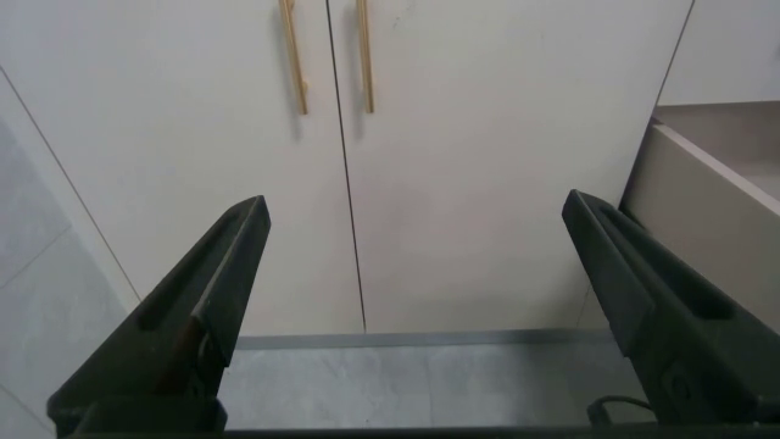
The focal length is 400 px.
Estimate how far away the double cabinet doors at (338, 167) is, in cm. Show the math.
Real span ≈ 78.4 cm
Opposite edges: (62, 167), (629, 167)
Apparent span = 629 - 62 = 567 px
Depth = focal length * real span / apparent span = 400 * 78.4 / 567 = 55.3 cm
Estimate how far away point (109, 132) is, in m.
0.51
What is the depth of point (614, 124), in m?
0.51
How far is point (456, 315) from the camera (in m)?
0.73
